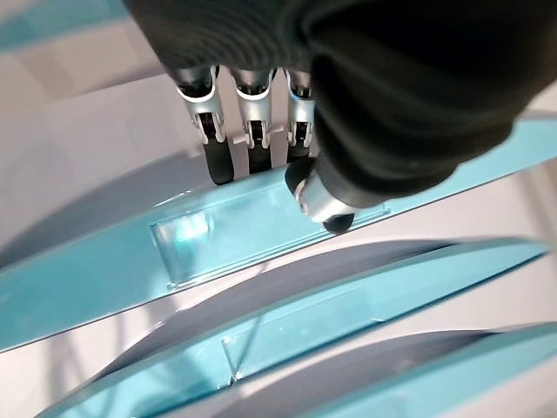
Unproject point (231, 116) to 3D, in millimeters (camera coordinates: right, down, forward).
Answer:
(-29, -78, 183)

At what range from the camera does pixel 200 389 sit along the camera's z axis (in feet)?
0.443

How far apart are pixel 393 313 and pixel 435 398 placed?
1.98 inches

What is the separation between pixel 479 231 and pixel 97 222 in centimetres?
25.2

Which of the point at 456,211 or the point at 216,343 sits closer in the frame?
the point at 216,343

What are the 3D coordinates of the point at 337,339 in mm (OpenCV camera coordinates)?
(34, 59, 146)

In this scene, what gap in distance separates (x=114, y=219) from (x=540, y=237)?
29.0 centimetres

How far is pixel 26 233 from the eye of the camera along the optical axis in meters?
0.164

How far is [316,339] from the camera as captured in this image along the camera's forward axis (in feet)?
0.472

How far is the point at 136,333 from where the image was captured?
15.5cm

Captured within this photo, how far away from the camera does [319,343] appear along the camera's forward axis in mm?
144

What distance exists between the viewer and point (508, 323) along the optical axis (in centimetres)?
17.4

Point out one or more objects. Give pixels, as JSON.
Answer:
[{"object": "clear handle", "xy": [201, 248]}]

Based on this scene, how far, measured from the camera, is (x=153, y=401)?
13.5cm

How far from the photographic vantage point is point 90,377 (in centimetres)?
15.1

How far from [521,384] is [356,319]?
0.410ft
